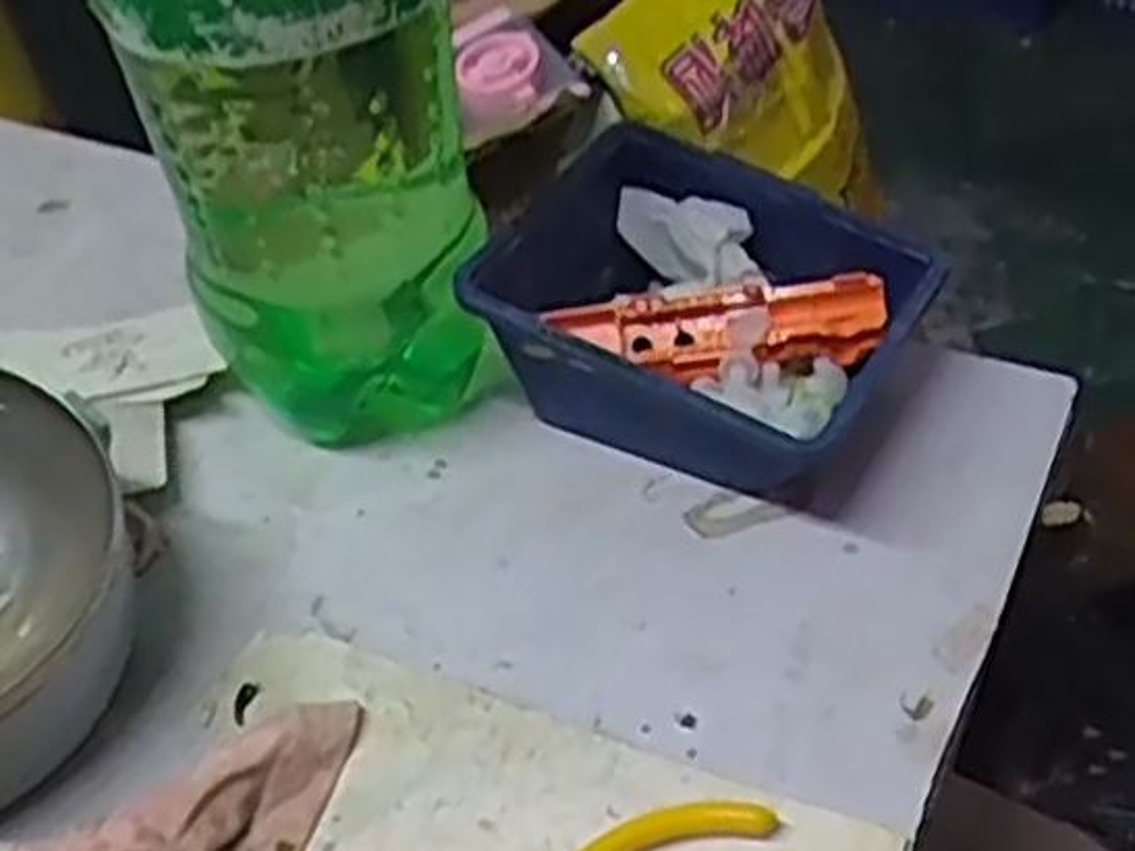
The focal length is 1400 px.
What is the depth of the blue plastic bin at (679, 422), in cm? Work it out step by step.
Opposite edges: (492, 235), (854, 423)
Real span: about 14.6 cm
Span in the image = sqrt((854 - 492)^2 + (423 - 235)^2) = 408 px
Distance from the camera = focal length * real span / span in the image = 1400 * 14.6 / 408 = 50.1 cm
